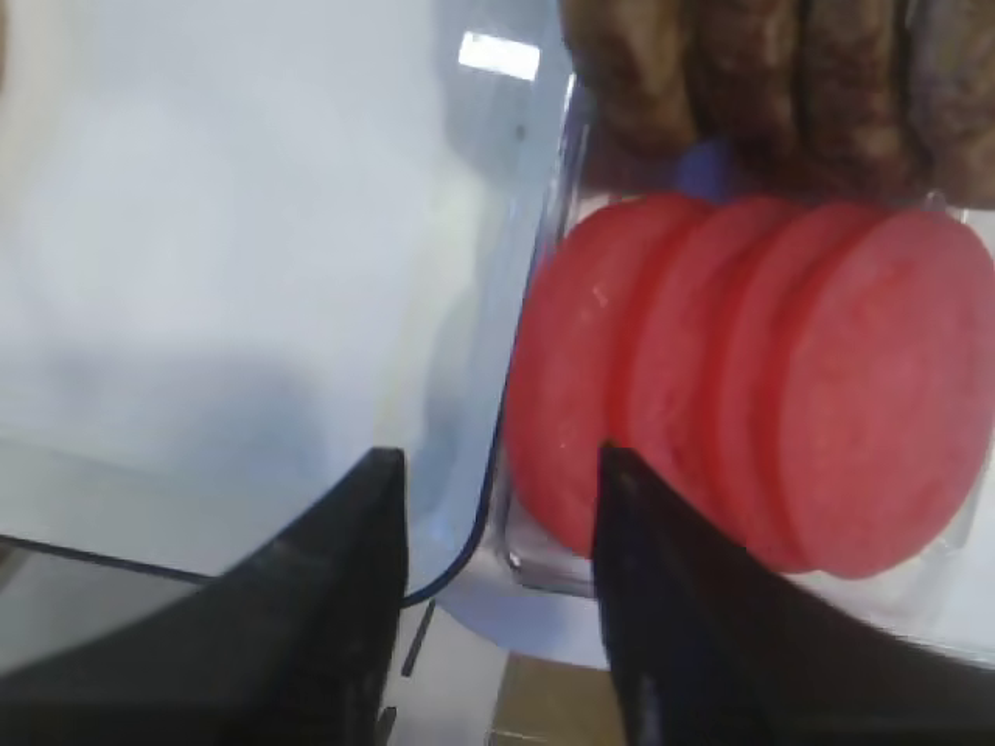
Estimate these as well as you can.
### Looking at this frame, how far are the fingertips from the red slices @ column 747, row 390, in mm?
61

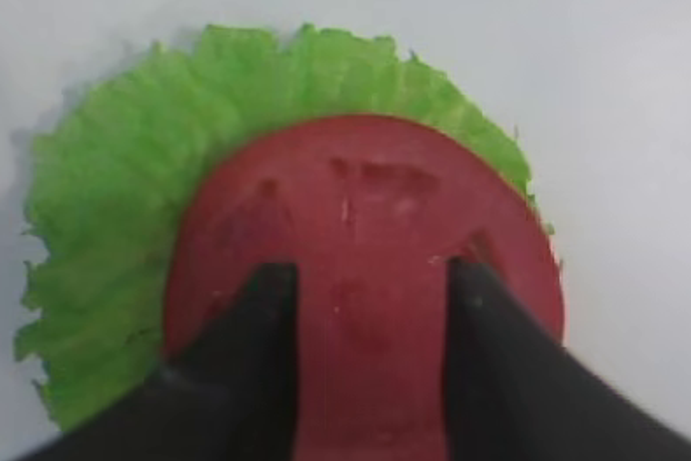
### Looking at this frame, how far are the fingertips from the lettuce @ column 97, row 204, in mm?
91

